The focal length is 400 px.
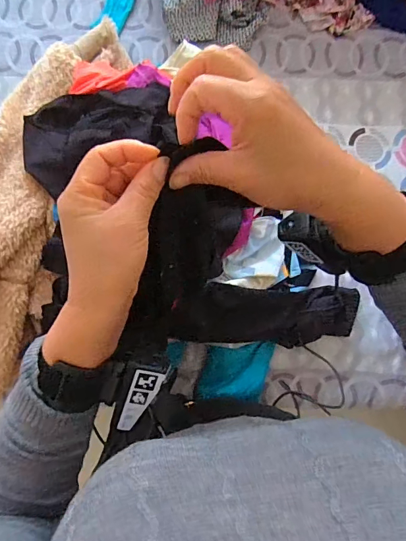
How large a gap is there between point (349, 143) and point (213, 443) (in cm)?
89.6

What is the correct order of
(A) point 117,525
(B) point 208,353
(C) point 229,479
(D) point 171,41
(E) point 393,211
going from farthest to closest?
(D) point 171,41 → (B) point 208,353 → (E) point 393,211 → (C) point 229,479 → (A) point 117,525

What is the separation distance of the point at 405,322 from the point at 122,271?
0.725 feet

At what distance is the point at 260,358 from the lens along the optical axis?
2.818 feet

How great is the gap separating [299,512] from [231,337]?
62.5 centimetres

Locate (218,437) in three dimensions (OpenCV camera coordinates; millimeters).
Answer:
(8, 104, 255)

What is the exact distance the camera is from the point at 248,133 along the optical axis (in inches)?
9.88

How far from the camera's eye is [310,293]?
2.811ft

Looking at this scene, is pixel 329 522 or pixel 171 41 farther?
pixel 171 41

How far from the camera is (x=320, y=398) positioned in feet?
2.944

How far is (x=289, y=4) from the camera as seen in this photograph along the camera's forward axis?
1.002 meters

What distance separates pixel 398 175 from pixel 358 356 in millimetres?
420

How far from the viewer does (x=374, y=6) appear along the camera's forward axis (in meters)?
1.015

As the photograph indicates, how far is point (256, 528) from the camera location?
0.199m

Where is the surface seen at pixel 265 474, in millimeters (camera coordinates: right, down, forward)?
(32, 109, 223)

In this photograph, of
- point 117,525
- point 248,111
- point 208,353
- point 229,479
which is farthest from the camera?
point 208,353

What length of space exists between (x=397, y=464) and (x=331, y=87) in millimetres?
950

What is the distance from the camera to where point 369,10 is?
1.017m

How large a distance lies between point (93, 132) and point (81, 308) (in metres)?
0.563

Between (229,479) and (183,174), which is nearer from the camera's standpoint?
(229,479)

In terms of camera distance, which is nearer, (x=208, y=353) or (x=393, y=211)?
(x=393, y=211)

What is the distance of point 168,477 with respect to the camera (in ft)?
0.722

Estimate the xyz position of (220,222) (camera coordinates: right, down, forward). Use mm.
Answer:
(29, -90, 762)
